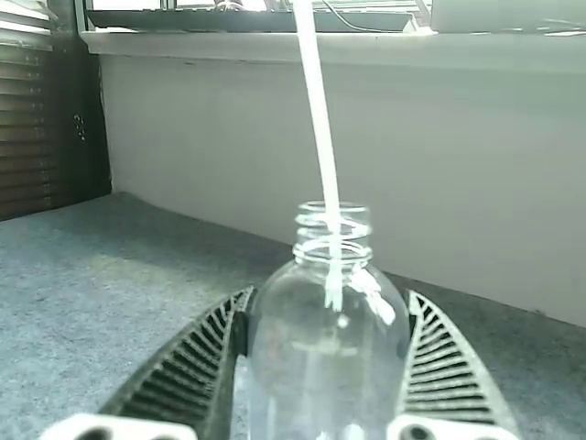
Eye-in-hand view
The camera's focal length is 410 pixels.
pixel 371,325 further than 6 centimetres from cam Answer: Yes
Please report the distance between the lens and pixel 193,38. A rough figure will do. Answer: Approximately 55 centimetres
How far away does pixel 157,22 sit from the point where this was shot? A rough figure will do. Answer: Approximately 57 centimetres
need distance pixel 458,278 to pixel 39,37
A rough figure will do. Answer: Approximately 68 centimetres
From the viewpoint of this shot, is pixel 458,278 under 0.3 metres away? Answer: No
